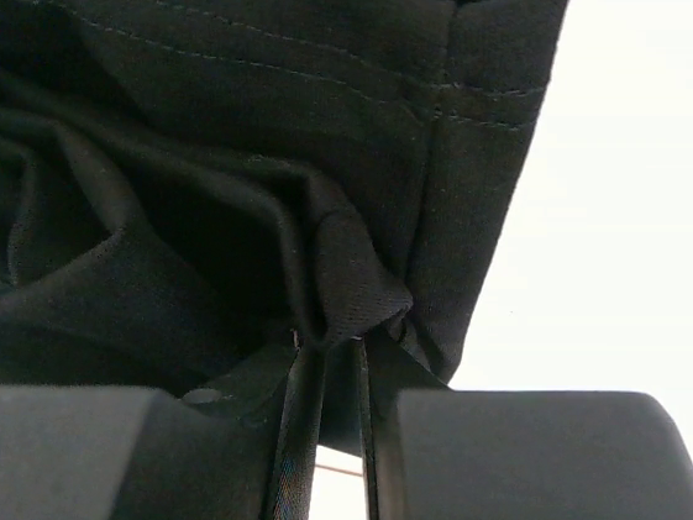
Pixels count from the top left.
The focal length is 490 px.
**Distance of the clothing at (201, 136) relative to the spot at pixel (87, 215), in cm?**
About 4 centimetres.

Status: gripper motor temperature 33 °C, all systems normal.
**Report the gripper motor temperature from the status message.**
The gripper motor temperature is 33 °C.

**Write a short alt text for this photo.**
A gripper's two dark fingers pinch a fold of black fabric above a bright white surface.

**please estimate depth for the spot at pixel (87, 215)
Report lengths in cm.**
About 13 centimetres.

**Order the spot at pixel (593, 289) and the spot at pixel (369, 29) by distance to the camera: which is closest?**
The spot at pixel (369, 29).

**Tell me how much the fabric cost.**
Can't tell its price from the photo.

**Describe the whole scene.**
Black, stitched fabric lies in folds across the left and middle of the view, with a bright white surface beside it. Two dark gripper fingers reach in from the bottom edge, and a bunched fold of the cloth sits at their tips.

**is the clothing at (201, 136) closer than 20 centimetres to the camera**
Yes.

